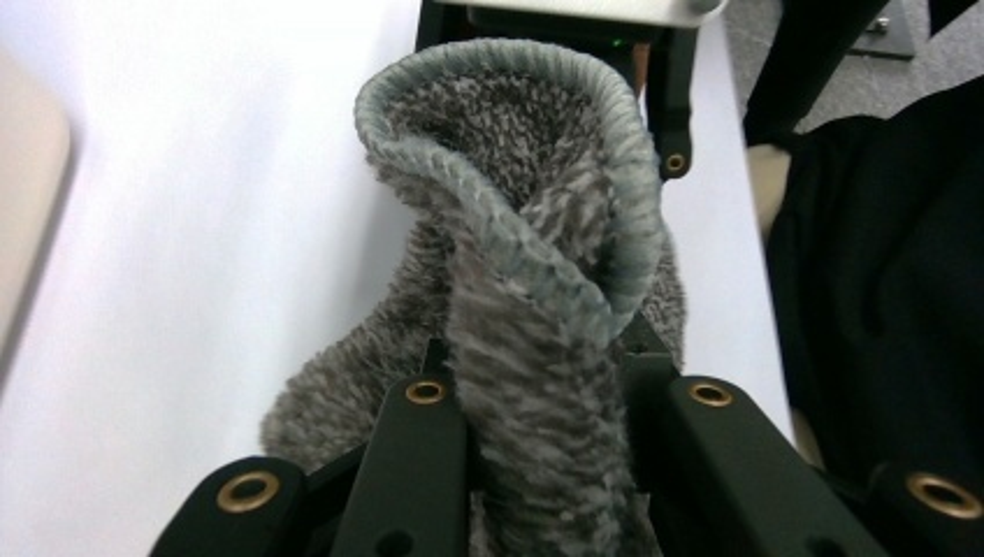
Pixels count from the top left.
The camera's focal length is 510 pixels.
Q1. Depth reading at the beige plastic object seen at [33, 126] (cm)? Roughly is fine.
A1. 21

